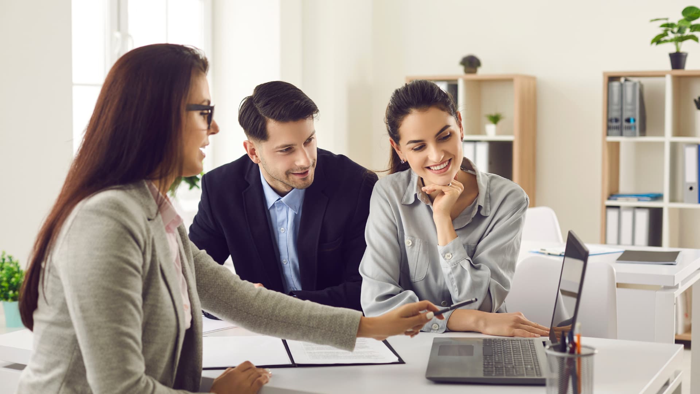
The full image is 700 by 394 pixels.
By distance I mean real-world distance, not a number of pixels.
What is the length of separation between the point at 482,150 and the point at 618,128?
835 mm

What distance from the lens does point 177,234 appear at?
4.45 feet

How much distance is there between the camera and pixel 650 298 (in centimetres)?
248

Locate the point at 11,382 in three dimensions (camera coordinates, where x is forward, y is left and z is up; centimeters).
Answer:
(155, 76, -42)

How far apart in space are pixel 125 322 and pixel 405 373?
574mm

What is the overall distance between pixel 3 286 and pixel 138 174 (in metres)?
1.25

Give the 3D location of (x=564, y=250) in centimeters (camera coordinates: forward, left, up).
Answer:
(299, -93, -23)

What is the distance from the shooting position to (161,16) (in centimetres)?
422

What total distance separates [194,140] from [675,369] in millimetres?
1117

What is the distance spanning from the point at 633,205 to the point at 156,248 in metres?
3.68

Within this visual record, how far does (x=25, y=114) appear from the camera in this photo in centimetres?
287

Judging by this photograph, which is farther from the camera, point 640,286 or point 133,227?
point 640,286

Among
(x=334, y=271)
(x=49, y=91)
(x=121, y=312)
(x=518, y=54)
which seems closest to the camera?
(x=121, y=312)

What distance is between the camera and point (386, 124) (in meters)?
2.03

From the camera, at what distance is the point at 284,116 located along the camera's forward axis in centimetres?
213

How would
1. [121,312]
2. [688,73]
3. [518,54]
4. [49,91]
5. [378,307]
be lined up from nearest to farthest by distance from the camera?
[121,312] → [378,307] → [49,91] → [688,73] → [518,54]

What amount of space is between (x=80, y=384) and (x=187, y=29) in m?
3.63

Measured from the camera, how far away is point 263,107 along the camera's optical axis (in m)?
2.17

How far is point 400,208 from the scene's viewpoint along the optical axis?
1.93m

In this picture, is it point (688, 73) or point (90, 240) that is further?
point (688, 73)

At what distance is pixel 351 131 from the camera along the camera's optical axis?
4.98m

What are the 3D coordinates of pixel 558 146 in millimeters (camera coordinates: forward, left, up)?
(4703, -1417, 343)

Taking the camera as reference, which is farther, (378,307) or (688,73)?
(688,73)
